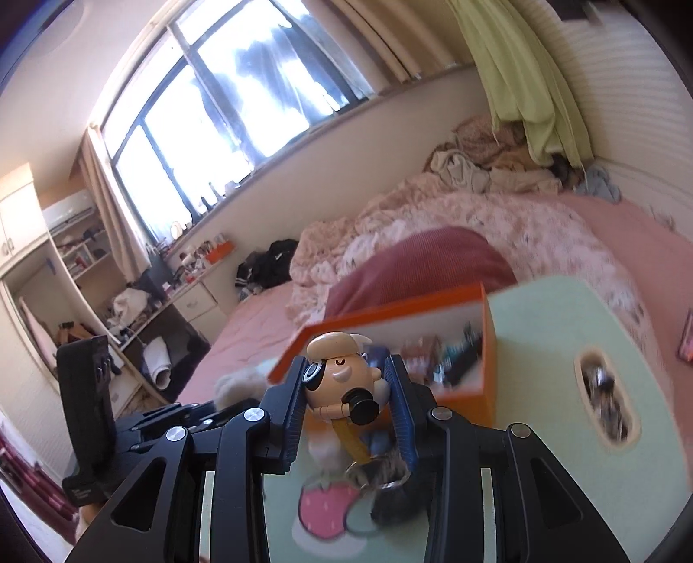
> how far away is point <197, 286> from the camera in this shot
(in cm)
146.1 cm
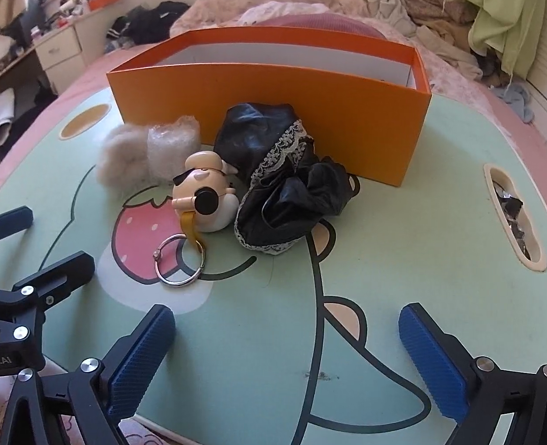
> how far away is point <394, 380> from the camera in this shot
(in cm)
10.2 cm
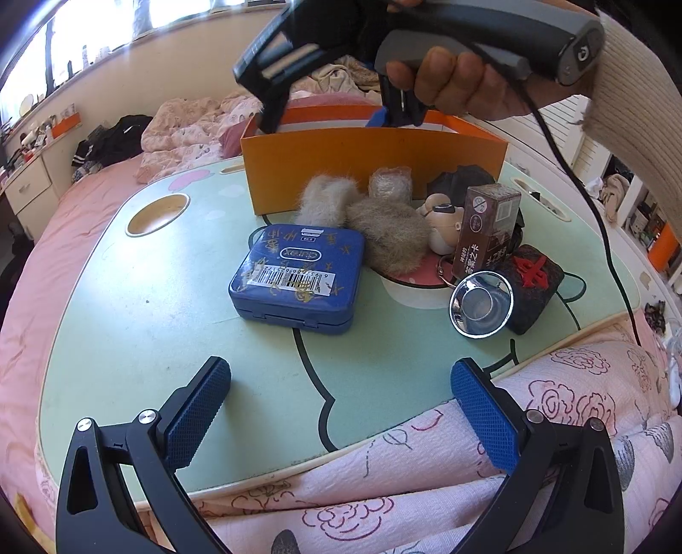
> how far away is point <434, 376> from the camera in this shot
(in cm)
13.2 cm
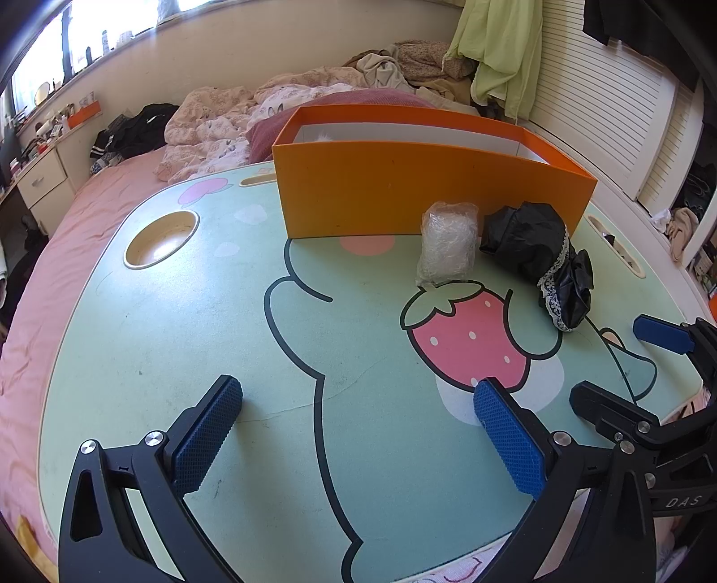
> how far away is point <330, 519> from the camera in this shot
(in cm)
8.7 cm
